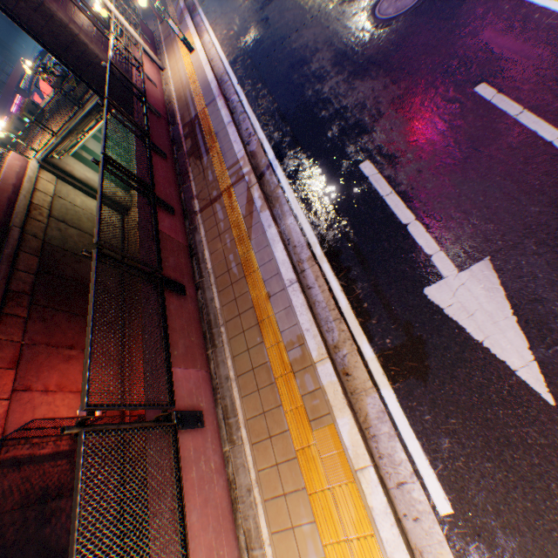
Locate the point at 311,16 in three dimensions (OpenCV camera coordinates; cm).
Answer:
(94, -757, 804)

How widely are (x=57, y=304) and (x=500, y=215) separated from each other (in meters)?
17.6

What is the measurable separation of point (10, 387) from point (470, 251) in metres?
15.6

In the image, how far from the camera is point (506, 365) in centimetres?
323

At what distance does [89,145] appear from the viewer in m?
21.3

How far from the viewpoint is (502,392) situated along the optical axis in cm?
317

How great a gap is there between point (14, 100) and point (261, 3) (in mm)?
37516

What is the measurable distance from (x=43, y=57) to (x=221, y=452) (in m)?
43.2

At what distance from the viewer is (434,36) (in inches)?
217

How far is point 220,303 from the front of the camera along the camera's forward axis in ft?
18.1

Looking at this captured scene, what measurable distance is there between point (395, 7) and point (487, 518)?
940cm

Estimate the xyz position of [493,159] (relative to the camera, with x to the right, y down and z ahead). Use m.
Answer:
(3.17, -1.76, 4.13)

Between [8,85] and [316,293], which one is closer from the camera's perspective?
[316,293]

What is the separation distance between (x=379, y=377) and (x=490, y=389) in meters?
1.23

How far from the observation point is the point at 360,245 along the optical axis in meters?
4.70

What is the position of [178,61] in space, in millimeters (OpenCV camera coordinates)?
(-4137, -8936, 11461)

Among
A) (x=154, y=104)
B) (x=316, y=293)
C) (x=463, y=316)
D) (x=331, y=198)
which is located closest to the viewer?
(x=463, y=316)

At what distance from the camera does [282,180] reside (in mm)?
6195

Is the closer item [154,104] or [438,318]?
[438,318]

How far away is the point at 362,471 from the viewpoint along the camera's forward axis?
3.38 metres

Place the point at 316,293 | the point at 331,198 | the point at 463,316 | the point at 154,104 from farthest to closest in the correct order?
the point at 154,104 > the point at 331,198 > the point at 316,293 > the point at 463,316

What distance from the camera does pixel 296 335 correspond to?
4457 mm

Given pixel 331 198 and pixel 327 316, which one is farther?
pixel 331 198
